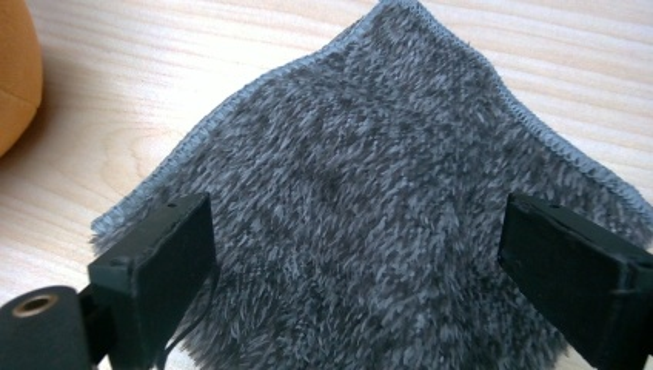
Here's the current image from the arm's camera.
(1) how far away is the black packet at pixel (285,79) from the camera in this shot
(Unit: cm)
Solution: black packet not visible
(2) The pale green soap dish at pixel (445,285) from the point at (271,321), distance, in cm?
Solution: pale green soap dish not found
